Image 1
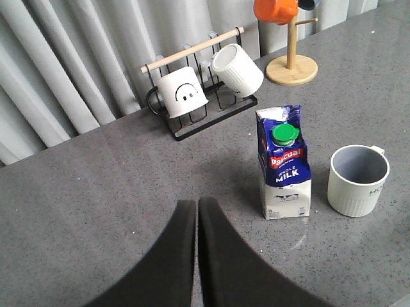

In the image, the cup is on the right.
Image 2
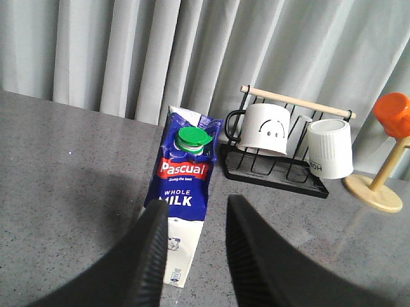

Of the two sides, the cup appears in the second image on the right.
